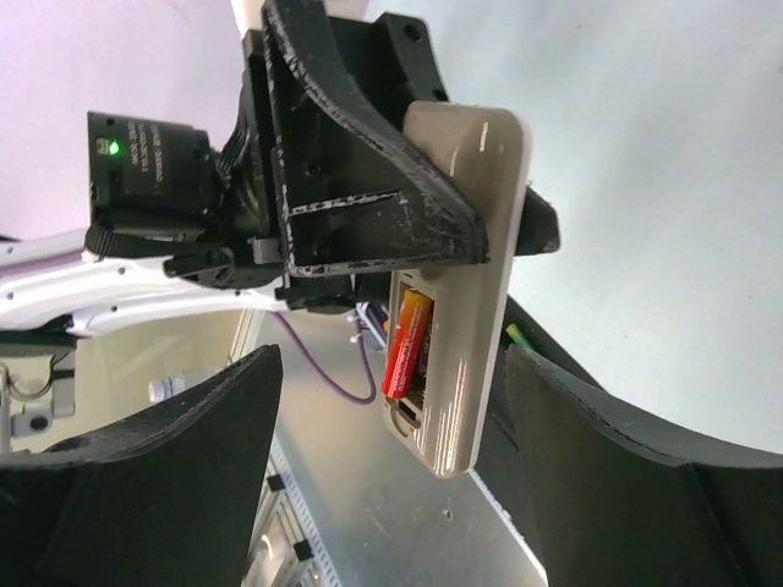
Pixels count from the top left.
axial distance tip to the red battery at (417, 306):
0.021 m.
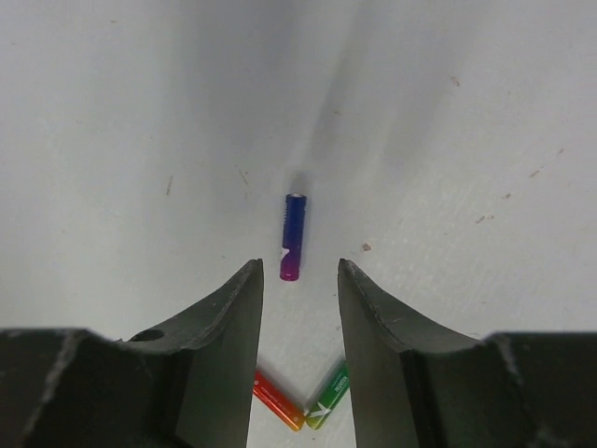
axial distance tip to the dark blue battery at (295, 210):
0.035 m.
